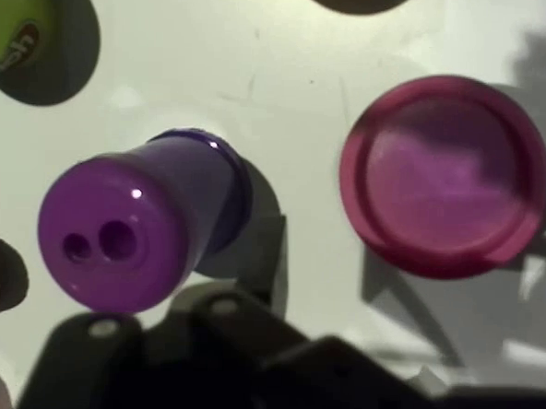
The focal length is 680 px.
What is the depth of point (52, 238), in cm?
18.8
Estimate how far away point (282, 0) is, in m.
0.220
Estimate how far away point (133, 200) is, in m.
0.181
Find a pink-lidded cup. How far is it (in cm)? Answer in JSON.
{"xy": [446, 175], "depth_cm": 16.7}
